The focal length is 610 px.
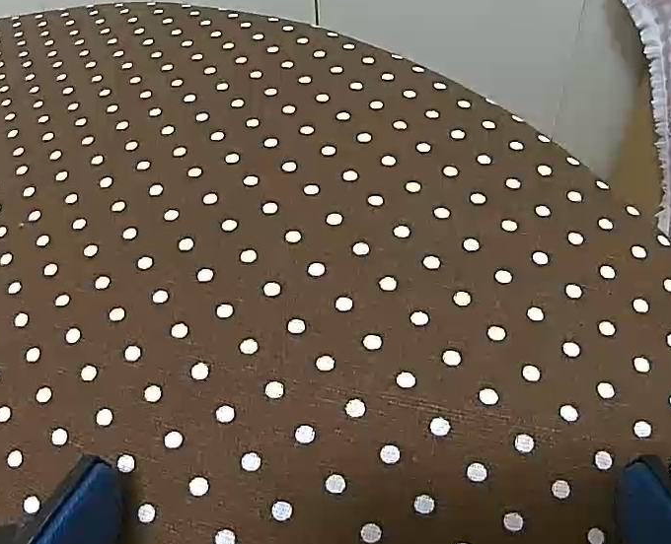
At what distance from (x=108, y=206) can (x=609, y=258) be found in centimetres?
13.3

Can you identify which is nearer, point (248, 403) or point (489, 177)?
point (248, 403)

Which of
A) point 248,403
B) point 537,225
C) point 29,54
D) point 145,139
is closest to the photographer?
point 248,403

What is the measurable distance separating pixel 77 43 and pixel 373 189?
15.1cm

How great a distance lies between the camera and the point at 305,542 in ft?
0.34

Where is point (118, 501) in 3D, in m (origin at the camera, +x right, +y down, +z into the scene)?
(-0.042, 0.044, 0.107)

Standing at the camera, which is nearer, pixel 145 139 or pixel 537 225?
pixel 537 225

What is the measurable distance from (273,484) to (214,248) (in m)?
0.06

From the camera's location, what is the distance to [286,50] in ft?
0.67

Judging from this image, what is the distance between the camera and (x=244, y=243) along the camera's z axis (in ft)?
0.49

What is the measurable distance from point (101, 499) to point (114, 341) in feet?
0.14

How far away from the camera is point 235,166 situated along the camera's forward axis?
0.17m

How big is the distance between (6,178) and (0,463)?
0.10 metres

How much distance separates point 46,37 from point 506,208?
8.05 inches

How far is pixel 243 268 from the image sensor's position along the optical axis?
5.71 inches

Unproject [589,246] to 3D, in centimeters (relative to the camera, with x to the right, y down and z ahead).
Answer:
(6.3, -0.7, 14.3)

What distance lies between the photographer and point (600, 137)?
0.91 m

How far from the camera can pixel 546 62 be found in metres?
0.81

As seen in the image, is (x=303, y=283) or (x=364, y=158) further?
(x=364, y=158)

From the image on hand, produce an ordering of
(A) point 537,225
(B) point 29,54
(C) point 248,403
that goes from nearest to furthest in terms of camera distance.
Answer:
(C) point 248,403, (A) point 537,225, (B) point 29,54

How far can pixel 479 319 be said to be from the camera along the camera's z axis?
13.2cm

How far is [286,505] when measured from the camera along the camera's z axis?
109 millimetres

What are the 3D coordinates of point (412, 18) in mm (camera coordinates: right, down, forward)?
(100, -340, 762)
